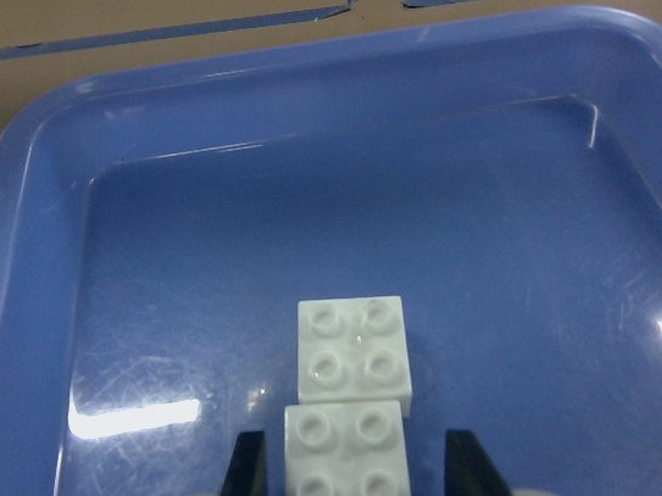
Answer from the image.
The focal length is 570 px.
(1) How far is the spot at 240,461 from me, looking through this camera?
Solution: ~137 millimetres
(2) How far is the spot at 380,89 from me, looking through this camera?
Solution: ~239 millimetres
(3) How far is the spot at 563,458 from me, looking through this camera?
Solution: ~164 millimetres
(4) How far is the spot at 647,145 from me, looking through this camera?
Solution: ~221 millimetres
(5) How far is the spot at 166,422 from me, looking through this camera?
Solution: ~175 millimetres
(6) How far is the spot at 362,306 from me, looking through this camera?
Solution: ~174 millimetres
